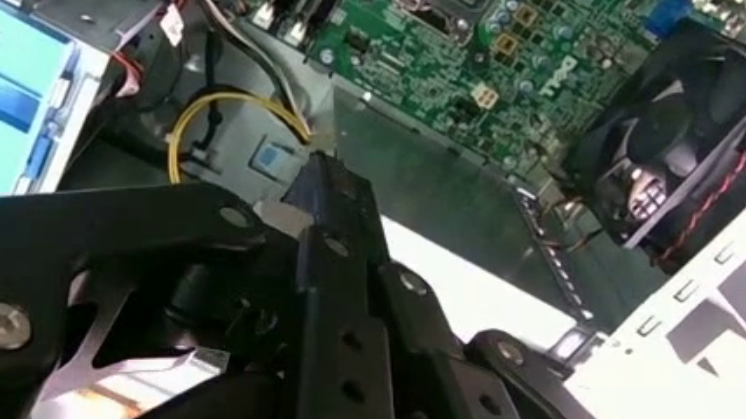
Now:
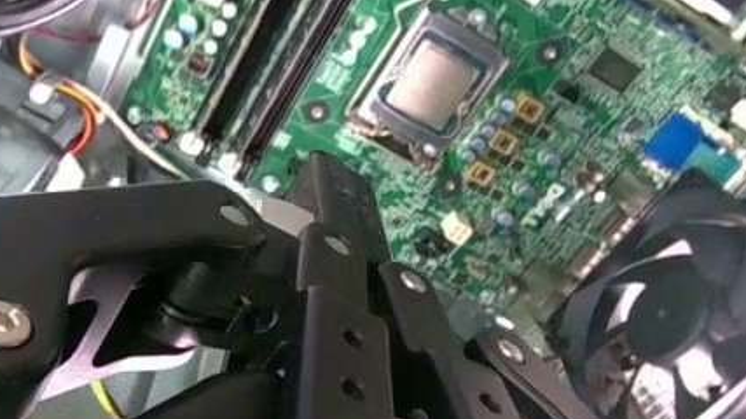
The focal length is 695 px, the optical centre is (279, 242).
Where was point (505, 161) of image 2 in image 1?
[527, 34]
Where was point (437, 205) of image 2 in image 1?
[468, 76]
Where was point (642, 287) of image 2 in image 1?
[639, 120]
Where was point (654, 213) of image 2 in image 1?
[650, 60]
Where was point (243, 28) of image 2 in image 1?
out of view
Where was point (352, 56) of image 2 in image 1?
out of view
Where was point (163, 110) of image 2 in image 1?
out of view
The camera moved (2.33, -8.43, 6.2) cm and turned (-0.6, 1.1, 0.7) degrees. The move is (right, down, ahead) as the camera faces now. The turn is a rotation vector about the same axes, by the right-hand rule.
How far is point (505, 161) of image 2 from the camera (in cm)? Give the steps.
Match in image 1: (527, 34)
Lens distortion: small
Corrected for the turn = (527, 34) rotated by (0.6, -1.1, -0.7) degrees = (510, 25)
Parallax in y = 25 - 161 = -136 px
Pixels from centre = 25 - 242 = -217 px
Depth = (focal length · move down - pixels from centre · move ahead) / parallax = (695 · (-8.43) - (-217) · 6.2) / (-136) = (-5858.85 - (-1345.4)) / (-136) = -4513.45 / (-136) = 33.2 cm
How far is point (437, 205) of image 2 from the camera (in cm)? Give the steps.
Match in image 1: (468, 76)
Lens distortion: small
Corrected for the turn = (468, 76) rotated by (0.6, -1.1, -0.7) degrees = (452, 67)
Parallax in y = 67 - 205 = -138 px
Pixels from centre = 67 - 242 = -175 px
Depth = (focal length · move down - pixels from centre · move ahead) / parallax = (695 · (-8.43) - (-175) · 6.2) / (-138) = (-5858.85 - (-1085)) / (-138) = -4773.85 / (-138) = 34.6 cm
